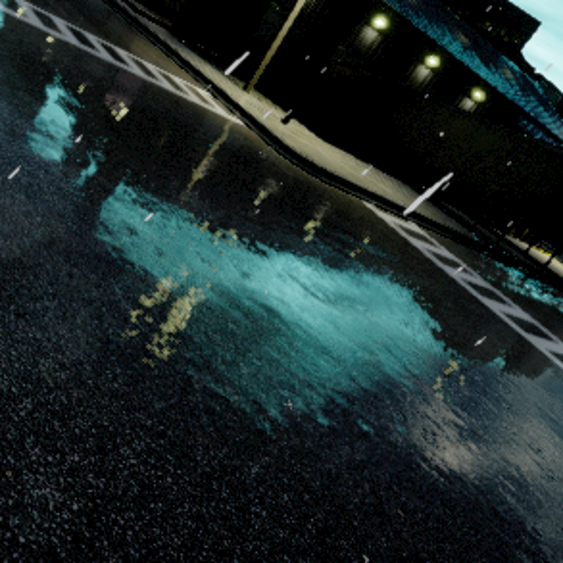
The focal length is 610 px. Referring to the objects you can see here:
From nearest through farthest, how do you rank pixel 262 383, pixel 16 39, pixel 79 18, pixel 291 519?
pixel 291 519
pixel 262 383
pixel 16 39
pixel 79 18

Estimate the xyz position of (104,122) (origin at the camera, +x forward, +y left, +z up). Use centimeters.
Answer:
(1029, 309, 278)

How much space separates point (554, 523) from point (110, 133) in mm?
8022

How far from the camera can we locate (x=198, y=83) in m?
21.4

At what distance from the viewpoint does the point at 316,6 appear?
3104 cm

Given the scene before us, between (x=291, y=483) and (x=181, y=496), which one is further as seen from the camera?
(x=291, y=483)

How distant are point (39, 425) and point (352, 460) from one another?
119 inches

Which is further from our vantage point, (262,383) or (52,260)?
(262,383)

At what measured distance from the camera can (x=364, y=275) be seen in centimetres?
1163

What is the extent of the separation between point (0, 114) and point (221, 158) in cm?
604

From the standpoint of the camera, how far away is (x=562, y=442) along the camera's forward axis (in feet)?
32.7

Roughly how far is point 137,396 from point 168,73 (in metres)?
16.8

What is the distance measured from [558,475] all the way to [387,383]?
8.62ft

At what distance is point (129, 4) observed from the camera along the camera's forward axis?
28867mm

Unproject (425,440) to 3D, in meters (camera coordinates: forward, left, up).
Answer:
(7.04, -1.46, -1.70)

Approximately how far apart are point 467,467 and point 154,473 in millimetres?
4265

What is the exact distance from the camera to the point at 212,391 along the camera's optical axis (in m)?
5.20

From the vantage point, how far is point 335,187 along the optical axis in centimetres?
1848

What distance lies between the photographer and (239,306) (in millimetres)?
7057

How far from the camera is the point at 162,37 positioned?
25186 millimetres

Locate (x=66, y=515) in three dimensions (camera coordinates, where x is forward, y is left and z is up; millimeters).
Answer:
(3210, 1179, -1286)

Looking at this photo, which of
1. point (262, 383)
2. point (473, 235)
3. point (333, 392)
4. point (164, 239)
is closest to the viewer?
point (262, 383)

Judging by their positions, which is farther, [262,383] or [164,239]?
[164,239]
